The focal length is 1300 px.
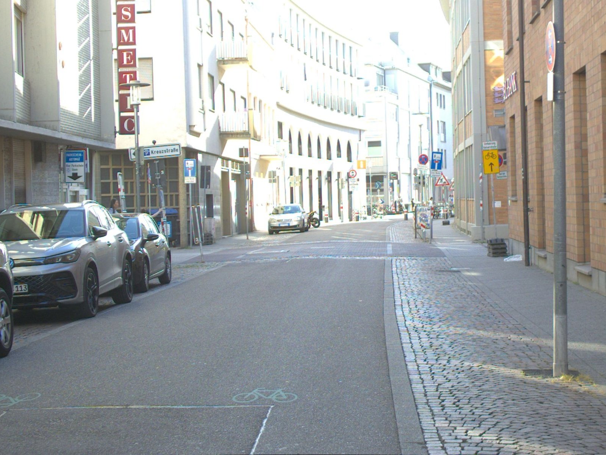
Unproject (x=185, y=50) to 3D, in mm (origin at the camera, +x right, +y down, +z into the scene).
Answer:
(-4194, -6267, 46466)

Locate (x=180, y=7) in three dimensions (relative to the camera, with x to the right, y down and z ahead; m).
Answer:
(-4.39, -7.82, 46.46)

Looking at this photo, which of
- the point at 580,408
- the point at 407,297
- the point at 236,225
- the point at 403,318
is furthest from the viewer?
the point at 236,225

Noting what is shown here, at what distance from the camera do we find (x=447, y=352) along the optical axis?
12883mm

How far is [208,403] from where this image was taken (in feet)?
32.2

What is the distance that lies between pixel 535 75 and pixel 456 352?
657 inches

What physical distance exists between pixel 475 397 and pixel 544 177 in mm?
19131

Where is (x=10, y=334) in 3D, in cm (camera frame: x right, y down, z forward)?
(-296, 108, 1315)

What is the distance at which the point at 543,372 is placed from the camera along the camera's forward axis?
449 inches

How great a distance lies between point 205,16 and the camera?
4704 cm

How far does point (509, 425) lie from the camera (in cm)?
890

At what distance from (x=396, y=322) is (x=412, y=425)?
7.15m

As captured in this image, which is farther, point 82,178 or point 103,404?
point 82,178

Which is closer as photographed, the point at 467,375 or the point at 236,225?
the point at 467,375

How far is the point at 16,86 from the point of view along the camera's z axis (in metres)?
25.1

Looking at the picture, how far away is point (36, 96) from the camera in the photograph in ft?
90.9

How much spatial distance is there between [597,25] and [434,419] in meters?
12.4

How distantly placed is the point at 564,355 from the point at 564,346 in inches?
30.4

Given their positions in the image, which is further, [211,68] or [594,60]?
[211,68]

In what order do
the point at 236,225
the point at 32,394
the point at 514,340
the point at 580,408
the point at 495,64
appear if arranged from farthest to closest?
1. the point at 236,225
2. the point at 495,64
3. the point at 514,340
4. the point at 32,394
5. the point at 580,408

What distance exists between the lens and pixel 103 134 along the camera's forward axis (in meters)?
34.0

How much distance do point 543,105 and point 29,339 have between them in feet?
51.6

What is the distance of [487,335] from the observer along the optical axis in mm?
14309
